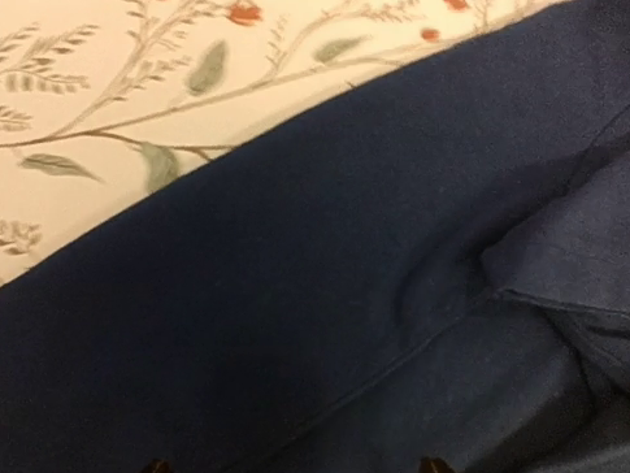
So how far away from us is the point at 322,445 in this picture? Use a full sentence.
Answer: The z-distance from the camera to the point at 322,445 is 134 millimetres.
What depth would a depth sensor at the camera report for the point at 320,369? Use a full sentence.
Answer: Measured from the camera, the point at 320,369 is 141 millimetres away.
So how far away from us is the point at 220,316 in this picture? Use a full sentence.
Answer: The estimated depth of the point at 220,316 from the camera is 143 millimetres.
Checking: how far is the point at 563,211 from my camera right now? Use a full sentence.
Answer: The distance from the camera to the point at 563,211 is 155 millimetres.
